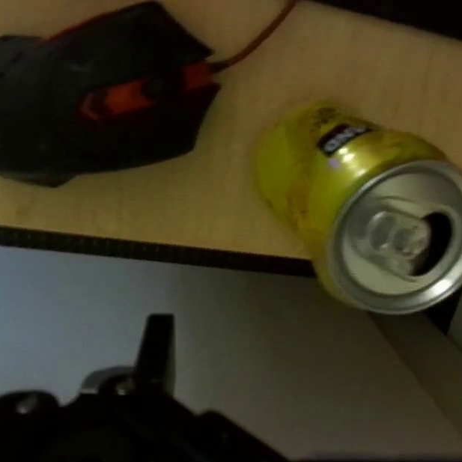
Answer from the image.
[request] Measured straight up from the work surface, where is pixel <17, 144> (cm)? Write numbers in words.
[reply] three centimetres
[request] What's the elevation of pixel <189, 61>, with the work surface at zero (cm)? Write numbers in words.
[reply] two centimetres
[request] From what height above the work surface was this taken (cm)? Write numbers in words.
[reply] twenty-seven centimetres
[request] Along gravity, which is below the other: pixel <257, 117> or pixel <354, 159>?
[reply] pixel <257, 117>
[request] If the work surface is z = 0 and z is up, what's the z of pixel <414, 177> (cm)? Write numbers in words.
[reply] twelve centimetres
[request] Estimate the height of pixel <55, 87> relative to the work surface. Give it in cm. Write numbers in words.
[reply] three centimetres
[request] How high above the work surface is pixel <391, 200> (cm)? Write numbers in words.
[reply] twelve centimetres
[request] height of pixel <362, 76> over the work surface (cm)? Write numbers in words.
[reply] zero centimetres
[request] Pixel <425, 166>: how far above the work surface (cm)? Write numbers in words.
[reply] twelve centimetres
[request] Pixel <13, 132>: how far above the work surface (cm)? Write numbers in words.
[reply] three centimetres
